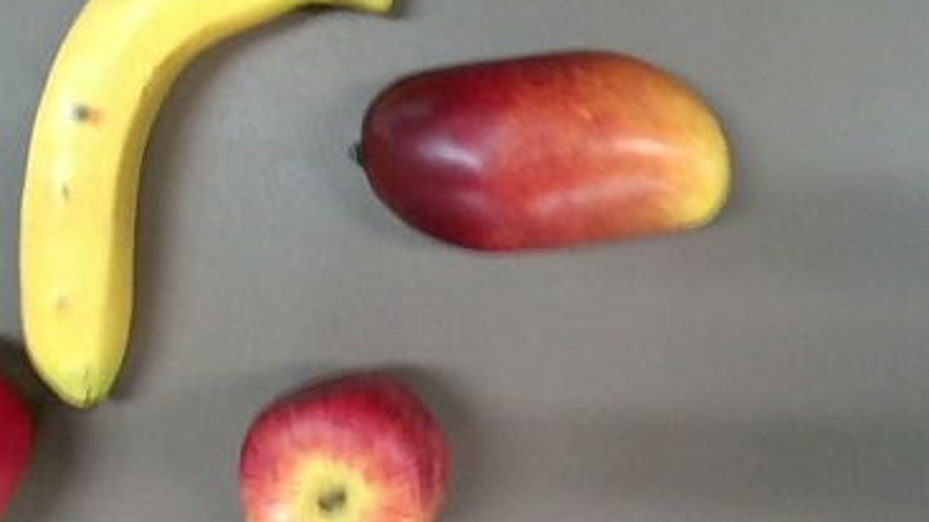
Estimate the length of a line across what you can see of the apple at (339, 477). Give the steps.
True span ≈ 7.1 cm
Opposite edges: (244, 502), (447, 451)
Apparent span = sqrt((447 - 244)^2 + (502 - 451)^2) = 209 px
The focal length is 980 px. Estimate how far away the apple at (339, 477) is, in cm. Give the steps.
Depth = focal length * true span / apparent span = 980 * 7.1 / 209 = 33.3 cm
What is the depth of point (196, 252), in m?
0.37
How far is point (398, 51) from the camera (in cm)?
35.5
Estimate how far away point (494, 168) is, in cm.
30.6
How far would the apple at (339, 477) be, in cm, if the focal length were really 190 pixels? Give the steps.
Depth = focal length * true span / apparent span = 190 * 7.1 / 209 = 6.5 cm
